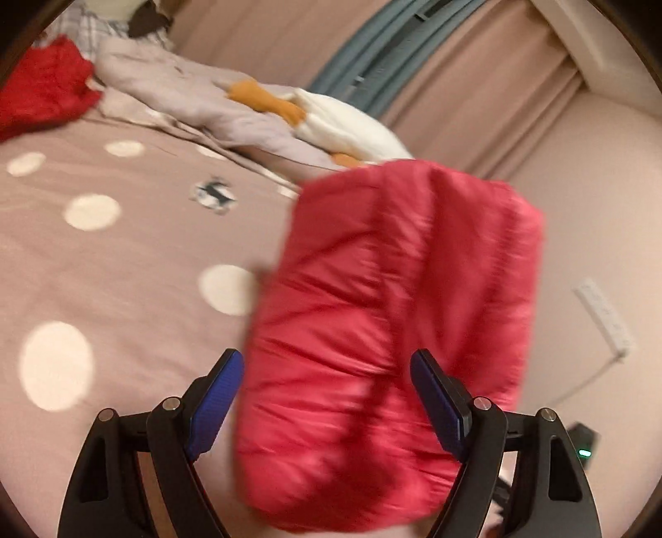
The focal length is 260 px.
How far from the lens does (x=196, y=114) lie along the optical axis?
0.428 meters

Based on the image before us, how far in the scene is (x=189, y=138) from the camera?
39.3 centimetres

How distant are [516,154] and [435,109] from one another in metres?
0.631

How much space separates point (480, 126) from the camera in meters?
1.059

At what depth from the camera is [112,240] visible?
0.185m

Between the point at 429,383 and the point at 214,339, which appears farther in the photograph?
the point at 214,339

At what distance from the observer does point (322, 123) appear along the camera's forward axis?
603 mm

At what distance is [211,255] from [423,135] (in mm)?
1323

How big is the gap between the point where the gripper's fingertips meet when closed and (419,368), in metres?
0.050

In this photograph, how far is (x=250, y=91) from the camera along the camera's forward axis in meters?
0.586

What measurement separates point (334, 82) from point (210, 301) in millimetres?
1254

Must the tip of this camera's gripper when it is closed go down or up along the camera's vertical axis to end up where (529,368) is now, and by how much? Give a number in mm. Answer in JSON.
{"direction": "down", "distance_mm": 318}

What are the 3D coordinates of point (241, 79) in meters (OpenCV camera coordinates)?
(-0.374, -0.864, 0.772)

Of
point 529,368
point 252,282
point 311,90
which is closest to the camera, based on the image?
point 252,282

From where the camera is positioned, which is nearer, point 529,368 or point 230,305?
point 230,305

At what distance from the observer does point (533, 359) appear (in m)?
0.794

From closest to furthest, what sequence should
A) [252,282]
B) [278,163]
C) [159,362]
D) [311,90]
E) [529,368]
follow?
[159,362] → [252,282] → [278,163] → [529,368] → [311,90]

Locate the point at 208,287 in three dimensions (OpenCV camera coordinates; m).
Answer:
(-0.121, 0.002, 0.235)

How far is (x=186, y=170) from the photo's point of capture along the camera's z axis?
334 mm

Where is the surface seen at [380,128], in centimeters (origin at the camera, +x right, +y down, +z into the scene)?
(15.8, -49.0, 68.9)

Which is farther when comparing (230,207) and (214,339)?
(230,207)

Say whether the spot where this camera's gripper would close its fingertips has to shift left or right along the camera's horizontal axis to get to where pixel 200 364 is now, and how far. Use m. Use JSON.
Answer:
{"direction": "left", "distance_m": 0.102}

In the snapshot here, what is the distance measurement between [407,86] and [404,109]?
130mm

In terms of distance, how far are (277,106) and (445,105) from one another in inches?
39.00

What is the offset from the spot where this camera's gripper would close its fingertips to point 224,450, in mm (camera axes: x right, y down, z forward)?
(-75, 83, 12)

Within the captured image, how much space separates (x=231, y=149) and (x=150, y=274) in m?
0.370

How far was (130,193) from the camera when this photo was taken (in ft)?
0.765
